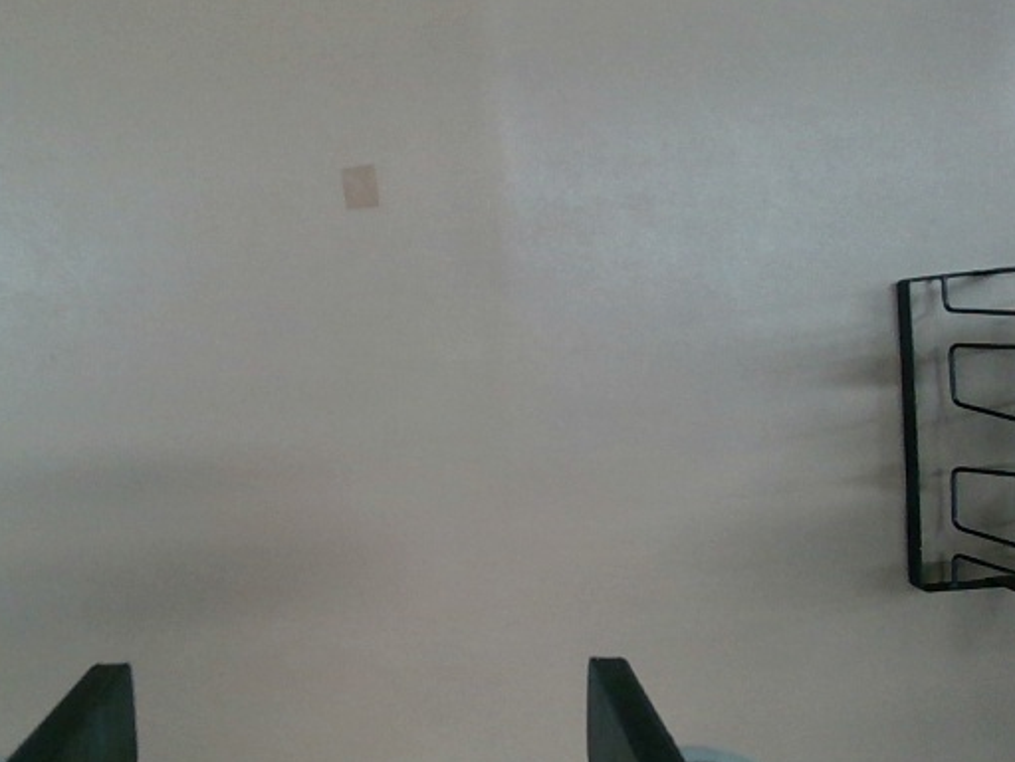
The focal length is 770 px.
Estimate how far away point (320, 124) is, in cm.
53.7
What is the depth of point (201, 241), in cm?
54.4
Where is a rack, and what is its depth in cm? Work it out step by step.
Pixel: (968, 324)
Edge pixels: (968, 272), (968, 588)
Apparent span = 588 − 272 = 316 px
Physical span ≈ 22.8 cm
Distance = focal length × physical span ÷ apparent span = 770 × 22.8 ÷ 316 = 55.6 cm
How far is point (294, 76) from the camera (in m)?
0.535
